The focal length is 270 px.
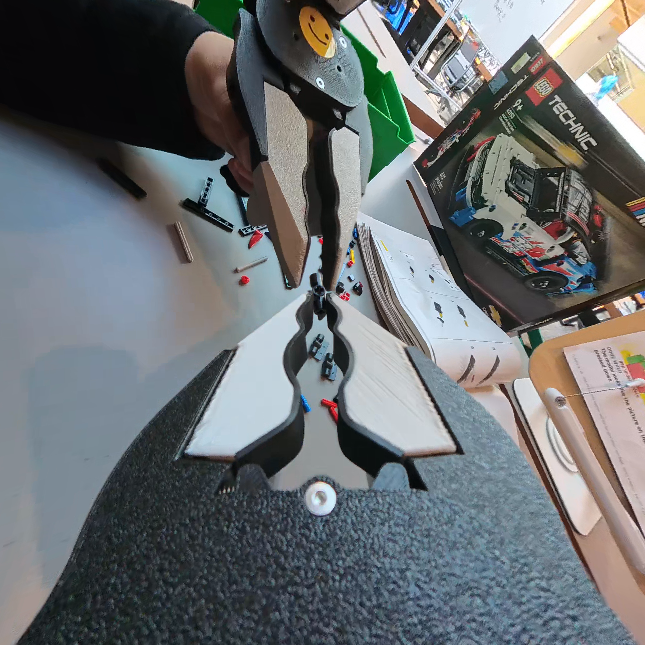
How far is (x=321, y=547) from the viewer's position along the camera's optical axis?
0.148 ft

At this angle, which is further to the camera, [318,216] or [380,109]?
[380,109]

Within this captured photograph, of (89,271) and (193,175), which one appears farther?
(193,175)

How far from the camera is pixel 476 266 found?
53.0 centimetres

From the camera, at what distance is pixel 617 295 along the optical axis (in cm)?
38.0

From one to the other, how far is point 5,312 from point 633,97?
28.136ft

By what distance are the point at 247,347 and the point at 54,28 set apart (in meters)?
0.238

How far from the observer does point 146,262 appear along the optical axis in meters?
0.215

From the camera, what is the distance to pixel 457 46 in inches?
137.48

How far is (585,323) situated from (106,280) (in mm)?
1788

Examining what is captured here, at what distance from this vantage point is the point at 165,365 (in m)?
0.192

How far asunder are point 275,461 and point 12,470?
160 mm

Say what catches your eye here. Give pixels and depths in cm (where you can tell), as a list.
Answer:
- book (420, 296): 34.3 cm
- green bin (388, 113)
- box (533, 194): 46.1 cm

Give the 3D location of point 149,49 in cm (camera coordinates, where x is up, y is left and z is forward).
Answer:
(17.2, 11.0, 17.3)

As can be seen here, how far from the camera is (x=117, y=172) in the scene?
0.225 m

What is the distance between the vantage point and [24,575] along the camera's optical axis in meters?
0.124

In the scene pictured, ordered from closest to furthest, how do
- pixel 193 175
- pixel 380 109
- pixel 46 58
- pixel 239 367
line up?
1. pixel 239 367
2. pixel 46 58
3. pixel 193 175
4. pixel 380 109

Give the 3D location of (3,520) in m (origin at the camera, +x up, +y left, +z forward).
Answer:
(-0.093, 0.149, 0.127)
